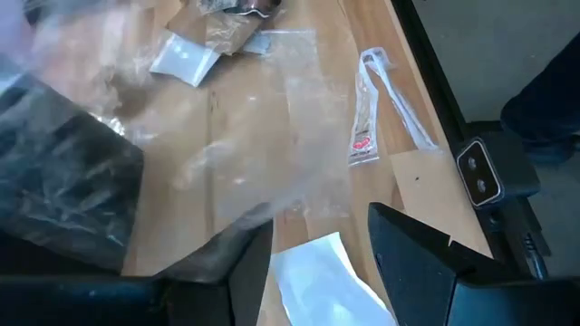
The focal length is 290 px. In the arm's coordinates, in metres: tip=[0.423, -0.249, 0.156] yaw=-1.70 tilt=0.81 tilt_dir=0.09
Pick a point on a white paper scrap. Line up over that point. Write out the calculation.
White paper scrap: pixel (322, 281)
Going straight down, the gripper lands at: (345, 263)
Gap right in the picture ≈ -0.020 m
Gap up in the picture ≈ -0.014 m
Picture right, in the arm's axes = (cos(yaw), sin(yaw)) = (cos(-1.70), sin(-1.70)) = (-0.129, -0.992)
Picture up, in the arm's axes = (-sin(yaw), cos(yaw)) = (0.992, -0.129)
Move = gap right × picture right + gap up × picture up = -0.020 × (-0.129, -0.992) + (-0.014) × (0.992, -0.129) = (-0.011, 0.022) m
New position = tip + move = (0.423, -0.249) + (-0.011, 0.022) = (0.412, -0.227) m
Distance to move = √((-0.011)² + 0.022²) = 0.025 m
Lined up before moving (within 0.02 m)? 0.025 ≥ 0.02, so no
